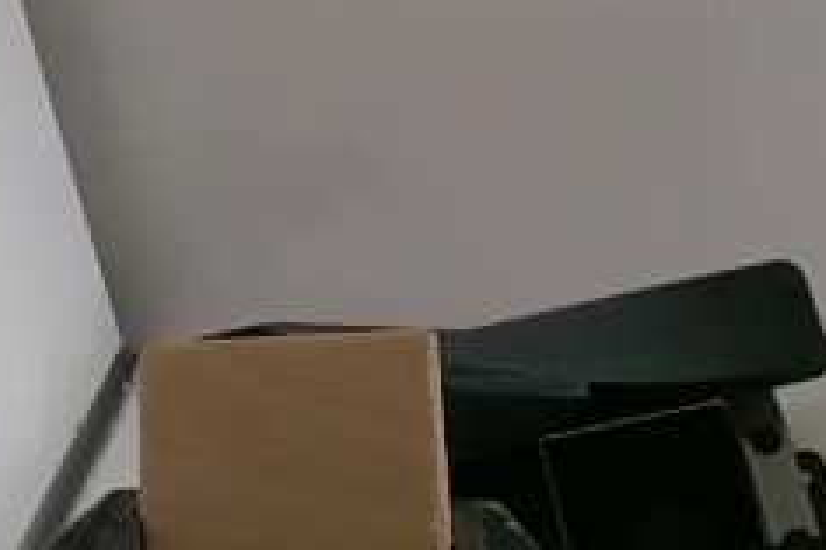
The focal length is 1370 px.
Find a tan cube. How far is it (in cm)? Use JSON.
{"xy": [292, 450], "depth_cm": 13.3}
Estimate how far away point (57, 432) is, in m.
0.760
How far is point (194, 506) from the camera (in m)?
0.132
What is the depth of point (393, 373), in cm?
13.5
